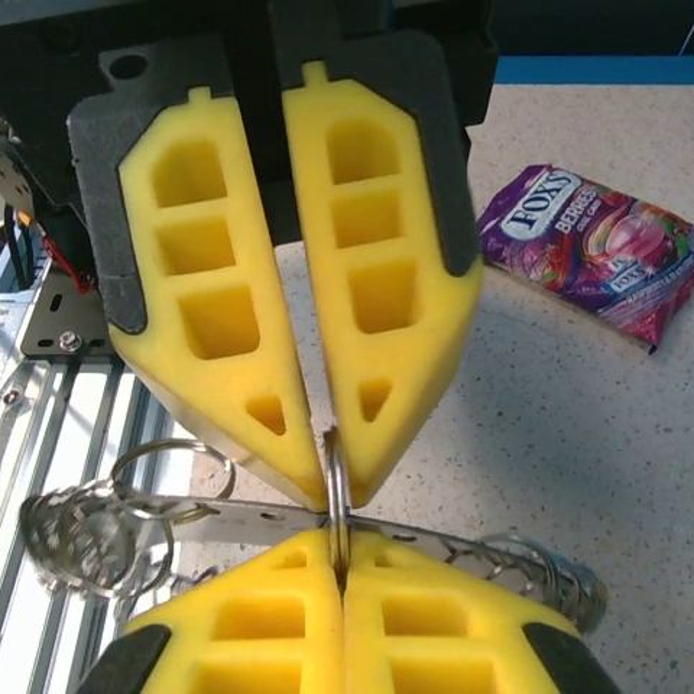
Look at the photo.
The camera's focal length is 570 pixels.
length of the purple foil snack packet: 16 cm.
